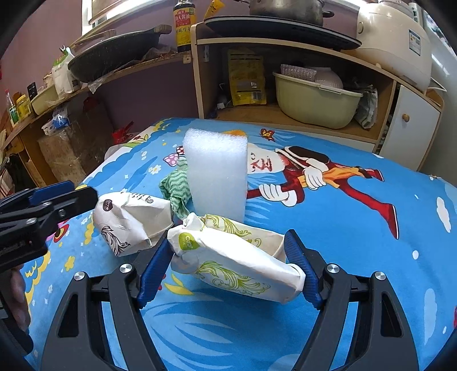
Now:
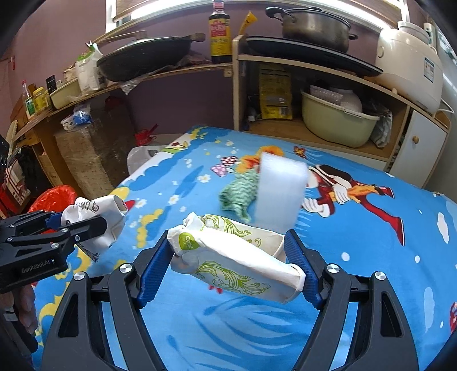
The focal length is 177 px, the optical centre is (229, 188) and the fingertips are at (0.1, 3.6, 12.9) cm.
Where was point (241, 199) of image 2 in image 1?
[180, 191]
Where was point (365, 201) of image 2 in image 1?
[346, 185]
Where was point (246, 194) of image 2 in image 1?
[186, 185]
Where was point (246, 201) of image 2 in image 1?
[185, 193]
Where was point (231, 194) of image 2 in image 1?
[170, 185]
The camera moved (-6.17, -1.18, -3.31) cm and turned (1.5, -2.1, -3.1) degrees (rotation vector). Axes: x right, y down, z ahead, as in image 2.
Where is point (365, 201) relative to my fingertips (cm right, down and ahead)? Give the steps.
In image 1: (346, 185)
Lens distortion: too large to triangulate
Depth by eye ~ 24.1 cm
Right of the camera ~ 23.7 cm
Down from the camera ~ 2.2 cm
Offset = (right, down, depth) - fingertips = (23.7, 2.2, 24.1) - (0.1, 3.6, 12.9) = (23.6, -1.4, 11.2) cm
Between the fingers? no
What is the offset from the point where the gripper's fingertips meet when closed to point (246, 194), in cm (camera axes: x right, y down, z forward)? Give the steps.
In image 1: (186, 185)
Lens distortion: small
Without the rotation = (186, 185) rotated by (-1.5, 2.1, 3.1) degrees = (193, 188)
Parallax in x = 193 - 246 = -53 px
Pixels from centre = 193 - 229 = -36 px
Depth = (focal length * move right - pixels from centre * move ahead) / parallax = (177 * (-6.17) - (-36) * (-3.31)) / (-53) = (-1092.09 - 119.16) / (-53) = -1211.25 / (-53) = 22.9 cm
Right of the camera = (x - centre x) * depth / focal length = (246 - 229) * 22.9 / 177 = 2.2 cm
Down from the camera = (y - centre y) * depth / focal length = (194 - 188) * 22.9 / 177 = 0.8 cm
Offset = (right, down, depth) - fingertips = (2.2, 0.8, 22.9) - (0.1, 3.6, 12.9) = (2.1, -2.8, 10.0) cm
Between the fingers? no
